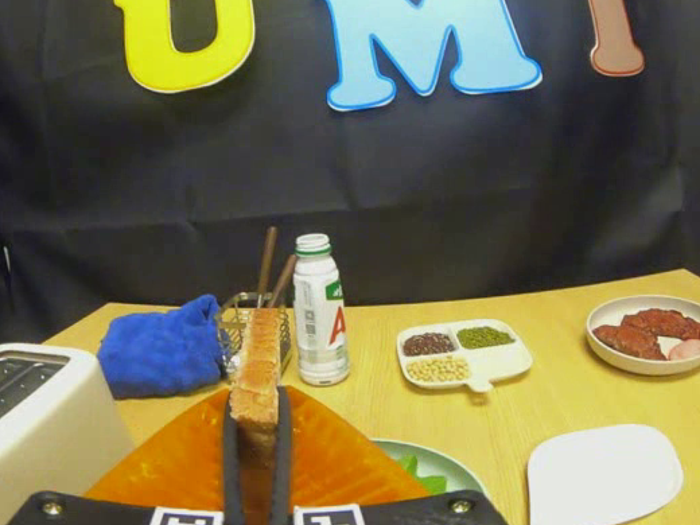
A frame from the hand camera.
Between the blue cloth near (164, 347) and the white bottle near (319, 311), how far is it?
approximately 208 millimeters
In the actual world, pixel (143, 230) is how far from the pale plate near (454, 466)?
approximately 726 millimeters
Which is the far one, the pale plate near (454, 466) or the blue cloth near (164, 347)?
the blue cloth
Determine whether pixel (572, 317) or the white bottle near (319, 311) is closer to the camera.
the white bottle near (319, 311)
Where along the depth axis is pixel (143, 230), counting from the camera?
approximately 777 millimeters
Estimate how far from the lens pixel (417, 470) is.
approximately 324 millimeters
